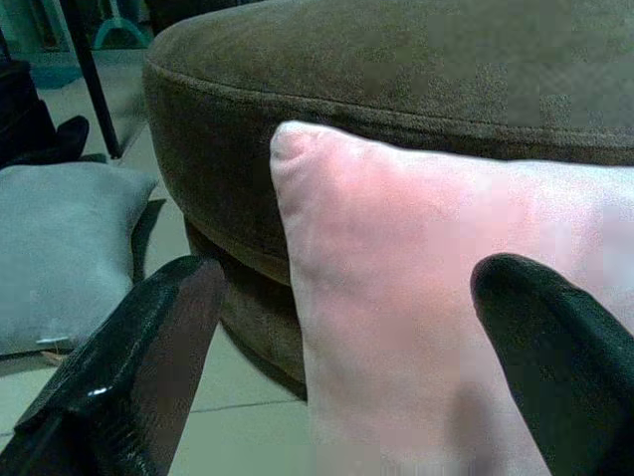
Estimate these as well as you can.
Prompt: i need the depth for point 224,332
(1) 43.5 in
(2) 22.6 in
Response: (2) 22.6 in

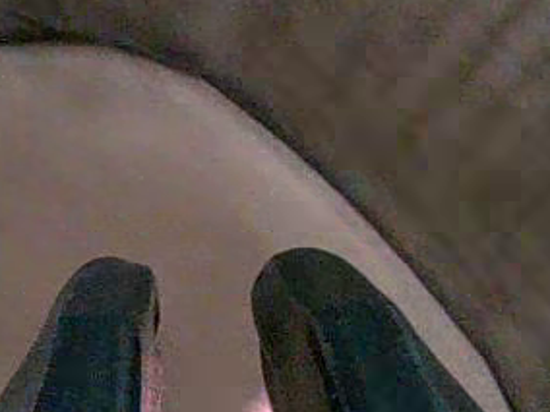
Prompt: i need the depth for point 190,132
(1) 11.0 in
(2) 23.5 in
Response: (2) 23.5 in

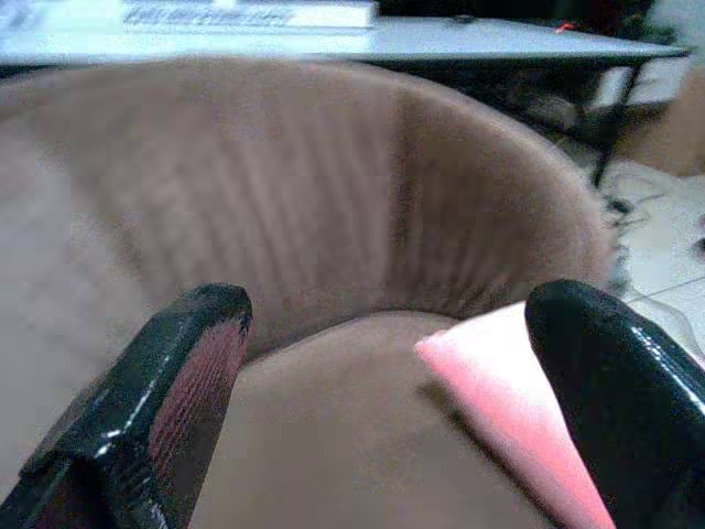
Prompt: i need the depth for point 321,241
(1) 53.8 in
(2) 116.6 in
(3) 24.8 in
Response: (3) 24.8 in

